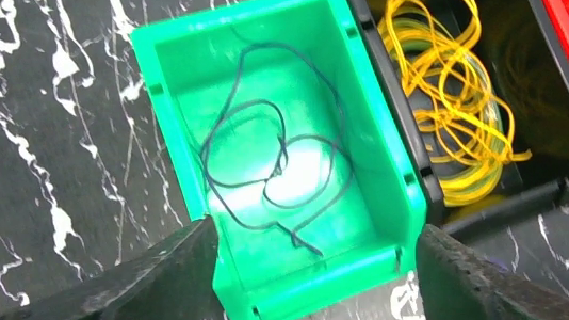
Sliding the black bin @ column 521, row 52 over to the green plastic bin @ column 279, row 281 would move it in the image in this vertical direction: down.
In the frame, the green plastic bin @ column 279, row 281 relative to the black bin @ column 521, row 52 is on the left.
